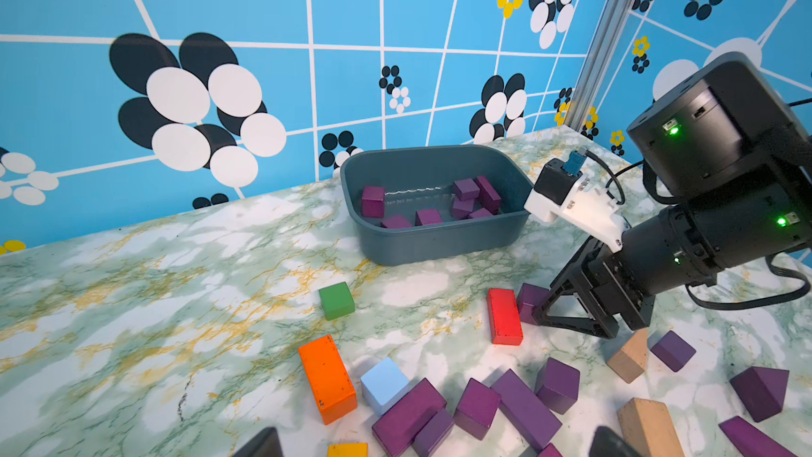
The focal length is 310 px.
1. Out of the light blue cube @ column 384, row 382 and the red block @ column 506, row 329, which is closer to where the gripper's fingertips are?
The light blue cube.
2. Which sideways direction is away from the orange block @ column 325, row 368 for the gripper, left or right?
Right.
